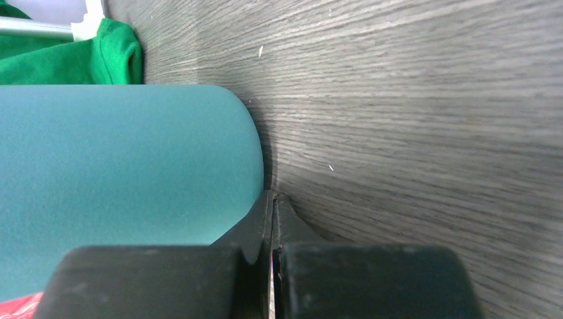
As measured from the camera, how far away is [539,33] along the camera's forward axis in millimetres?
66

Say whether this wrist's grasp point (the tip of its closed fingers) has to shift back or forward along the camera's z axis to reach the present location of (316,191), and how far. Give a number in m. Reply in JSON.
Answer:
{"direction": "back", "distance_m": 0.021}

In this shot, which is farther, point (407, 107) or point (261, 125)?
point (261, 125)

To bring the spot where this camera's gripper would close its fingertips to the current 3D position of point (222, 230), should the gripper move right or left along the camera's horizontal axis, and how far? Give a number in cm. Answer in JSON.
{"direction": "left", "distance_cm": 2.3}

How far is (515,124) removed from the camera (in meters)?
0.071

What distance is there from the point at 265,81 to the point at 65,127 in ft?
0.295

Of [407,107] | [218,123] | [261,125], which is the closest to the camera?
[407,107]

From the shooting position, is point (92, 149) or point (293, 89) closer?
point (92, 149)

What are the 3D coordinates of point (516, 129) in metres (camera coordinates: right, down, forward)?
(0.059, -0.008, 0.071)

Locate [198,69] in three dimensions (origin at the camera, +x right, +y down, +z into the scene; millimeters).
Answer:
(-60, -70, 215)

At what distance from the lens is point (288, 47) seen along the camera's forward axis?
13.3cm

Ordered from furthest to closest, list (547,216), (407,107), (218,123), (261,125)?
(261,125) → (218,123) → (407,107) → (547,216)

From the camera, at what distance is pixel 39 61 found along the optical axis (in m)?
0.341

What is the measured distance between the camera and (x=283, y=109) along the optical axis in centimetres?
14.1

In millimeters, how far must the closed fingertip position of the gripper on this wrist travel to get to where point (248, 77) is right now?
69

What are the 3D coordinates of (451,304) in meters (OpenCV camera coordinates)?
(0.018, 0.015, 0.030)

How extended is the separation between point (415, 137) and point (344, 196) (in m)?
0.037

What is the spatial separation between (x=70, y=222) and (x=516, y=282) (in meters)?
0.136

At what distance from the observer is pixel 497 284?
0.253 ft

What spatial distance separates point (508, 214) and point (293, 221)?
61mm

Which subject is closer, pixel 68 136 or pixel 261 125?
pixel 68 136

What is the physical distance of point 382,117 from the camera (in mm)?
100

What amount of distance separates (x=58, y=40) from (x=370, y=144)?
491mm

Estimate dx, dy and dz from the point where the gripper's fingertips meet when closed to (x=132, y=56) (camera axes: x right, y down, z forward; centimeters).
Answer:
(-15.7, -13.5, 16.3)

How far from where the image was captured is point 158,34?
27.8 cm

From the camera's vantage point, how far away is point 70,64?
0.358 metres

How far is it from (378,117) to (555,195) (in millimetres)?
51
